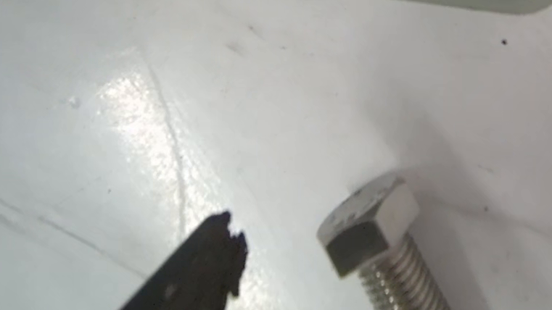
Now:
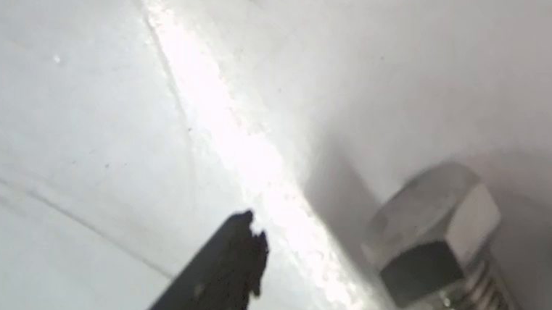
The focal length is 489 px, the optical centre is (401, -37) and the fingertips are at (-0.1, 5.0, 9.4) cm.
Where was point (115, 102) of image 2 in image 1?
[120, 136]
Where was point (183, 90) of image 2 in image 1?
[177, 124]
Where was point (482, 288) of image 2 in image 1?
[407, 261]
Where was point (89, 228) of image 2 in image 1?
[89, 246]
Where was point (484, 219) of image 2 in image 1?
[407, 211]
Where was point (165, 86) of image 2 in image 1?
[163, 121]
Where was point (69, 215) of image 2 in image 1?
[73, 236]
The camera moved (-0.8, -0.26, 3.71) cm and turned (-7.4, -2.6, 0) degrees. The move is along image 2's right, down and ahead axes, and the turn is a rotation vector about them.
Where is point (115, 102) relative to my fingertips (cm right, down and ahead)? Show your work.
Same point in image 1: (120, 136)
Lens distortion: small
Corrected for the turn = (120, 136) rotated by (7.4, 2.6, 0) degrees = (158, 64)
Disparity in x = 158 - 115 = 43 px
Pixels from centre = 158 - 401 = -243 px
Depth = (focal length · move right - pixels from centre · move ahead) / disparity = (489 · (-0.8) - (-243) · 3.71) / 43 = (-391.2 - (-901.53)) / 43 = 510.33 / 43 = 11.9 cm
Right of the camera ≈ -7.0 cm
Down from the camera ≈ 3.2 cm
From the fingertips = (right, down, depth) - fingertips = (-7.0, 3.2, 11.9) - (-0.1, 5.0, 9.4) = (-6.9, -1.8, 2.5) cm
If I closed now, would that point be between the fingertips? no
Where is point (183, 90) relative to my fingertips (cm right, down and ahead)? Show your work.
Same point in image 1: (177, 124)
Lens distortion: small, but non-square pixels can throw off triangulation
Depth ≈ 11.7 cm
Right of the camera ≈ -5.2 cm
Down from the camera ≈ 2.8 cm
From the fingertips = (right, down, depth) - fingertips = (-5.2, 2.8, 11.7) - (-0.1, 5.0, 9.4) = (-5.1, -2.2, 2.3) cm
If I closed now, would that point be between the fingertips? no
